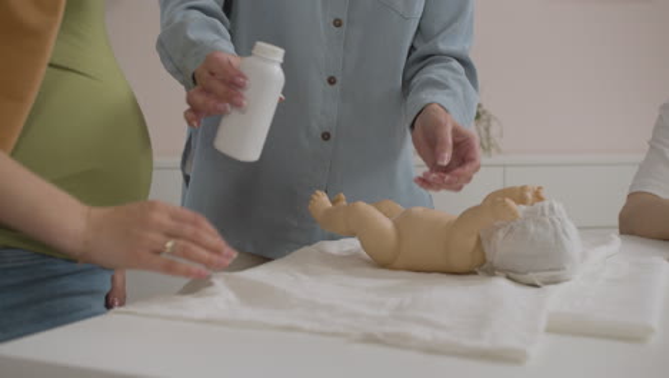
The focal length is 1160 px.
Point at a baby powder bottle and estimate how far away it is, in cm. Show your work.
Pixel: (258, 105)
Opposite edges: (235, 158), (273, 46)
Apparent size = √((273 − 235)² + (158 − 46)²) = 118 px
Physical size ≈ 14.5 cm
Depth = focal length × physical size ÷ apparent size = 1160 × 14.5 ÷ 118 = 142.5 cm
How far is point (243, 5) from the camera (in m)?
1.857
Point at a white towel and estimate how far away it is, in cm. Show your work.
Pixel: (389, 302)
Opposite edges: (119, 311), (638, 320)
Apparent size = √((638 − 119)² + (320 − 311)²) = 519 px
Physical size ≈ 58.0 cm
Depth = focal length × physical size ÷ apparent size = 1160 × 58.0 ÷ 519 = 129.6 cm
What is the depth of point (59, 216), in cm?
125.9
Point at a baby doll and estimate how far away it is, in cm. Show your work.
Pixel: (429, 229)
Opposite edges: (312, 215), (572, 232)
Apparent size = √((572 − 312)² + (232 − 215)²) = 261 px
Physical size ≈ 34.2 cm
Depth = focal length × physical size ÷ apparent size = 1160 × 34.2 ÷ 261 = 152.0 cm
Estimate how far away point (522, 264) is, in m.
1.442
